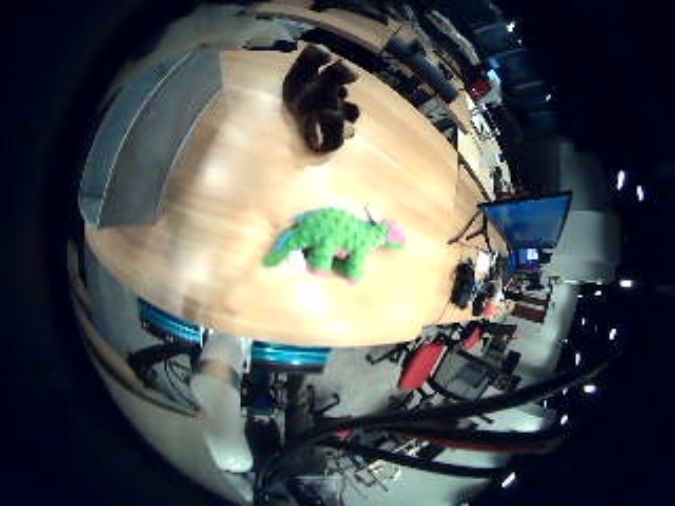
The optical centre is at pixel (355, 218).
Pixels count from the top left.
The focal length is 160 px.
For the wooden table at (220, 180) versus the spot at pixel (473, 338), closer to the camera is the wooden table at (220, 180).
Between the spot at pixel (420, 207) and the spot at pixel (325, 254), the lens is nearest to the spot at pixel (325, 254).
The spot at pixel (416, 135) has a depth from the camera of 435 millimeters.
Of the spot at pixel (382, 138) and the spot at pixel (342, 228), nearest the camera position is the spot at pixel (342, 228).
The z-distance from the camera to the spot at pixel (277, 359) is 311 millimeters.
